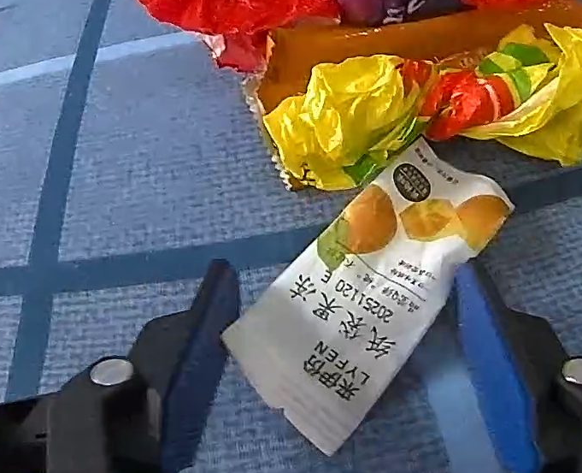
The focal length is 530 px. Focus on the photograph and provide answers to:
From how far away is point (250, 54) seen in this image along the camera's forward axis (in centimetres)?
15.8

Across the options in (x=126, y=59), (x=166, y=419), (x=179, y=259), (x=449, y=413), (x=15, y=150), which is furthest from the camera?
(x=126, y=59)

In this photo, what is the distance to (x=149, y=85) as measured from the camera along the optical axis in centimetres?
19.0

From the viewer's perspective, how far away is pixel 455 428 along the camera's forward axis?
11.0 centimetres

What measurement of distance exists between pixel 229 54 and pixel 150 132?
40mm

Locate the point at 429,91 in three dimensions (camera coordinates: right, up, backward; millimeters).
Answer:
(37, 39, -135)

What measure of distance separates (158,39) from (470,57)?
4.97 inches

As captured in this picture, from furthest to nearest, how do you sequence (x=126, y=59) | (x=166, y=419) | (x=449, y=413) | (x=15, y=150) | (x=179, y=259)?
(x=126, y=59), (x=15, y=150), (x=179, y=259), (x=449, y=413), (x=166, y=419)

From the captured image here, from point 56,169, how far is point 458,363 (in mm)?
141

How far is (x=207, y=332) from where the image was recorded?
9.8 cm

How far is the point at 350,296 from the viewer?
0.408 ft

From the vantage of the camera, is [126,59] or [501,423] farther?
[126,59]

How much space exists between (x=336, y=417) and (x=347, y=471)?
0.042 ft

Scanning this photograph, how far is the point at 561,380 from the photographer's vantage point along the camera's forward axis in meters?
0.07

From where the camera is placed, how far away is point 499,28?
0.513 ft

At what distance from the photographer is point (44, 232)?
0.511 ft

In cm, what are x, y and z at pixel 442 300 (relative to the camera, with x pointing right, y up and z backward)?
(3.6, -1.6, -12.3)

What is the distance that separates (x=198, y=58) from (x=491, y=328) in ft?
0.51

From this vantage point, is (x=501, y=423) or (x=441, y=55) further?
(x=441, y=55)

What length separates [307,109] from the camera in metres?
0.14

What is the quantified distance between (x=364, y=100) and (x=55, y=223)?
0.10 metres

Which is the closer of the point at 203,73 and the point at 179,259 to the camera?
the point at 179,259

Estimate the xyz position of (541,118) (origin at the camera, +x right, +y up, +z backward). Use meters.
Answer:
(0.066, 0.029, -0.125)
